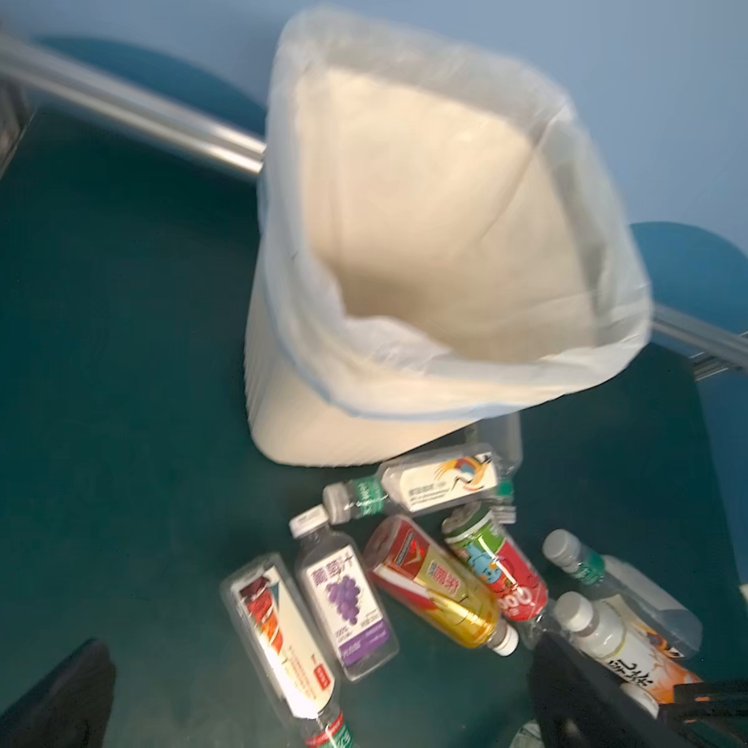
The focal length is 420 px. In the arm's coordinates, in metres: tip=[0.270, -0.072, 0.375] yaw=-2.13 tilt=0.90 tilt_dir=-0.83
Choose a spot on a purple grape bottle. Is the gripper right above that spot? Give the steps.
Purple grape bottle: pixel (343, 601)
Spot straight below the gripper: (206, 590)
Gap right in the picture ~ 0.130 m
Gap up in the picture ~ -0.010 m
Picture right, in the arm's axes = (cos(yaw), sin(yaw)) = (cos(-2.13), sin(-2.13)) = (-0.531, -0.848)
Picture up, in the arm's axes = (-sin(yaw), cos(yaw)) = (0.848, -0.531)
Move = gap right * picture right + gap up * picture up = 0.130 * (-0.531, -0.848) + (-0.010) * (0.848, -0.531) = (-0.078, -0.105) m
Target = tip + move = (0.270, -0.072) + (-0.078, -0.105) = (0.192, -0.177) m
Length of the move = sqrt((-0.078)**2 + (-0.105)**2) = 0.131 m
Lined up (within 0.02 m)? 0.131 >= 0.02, so no
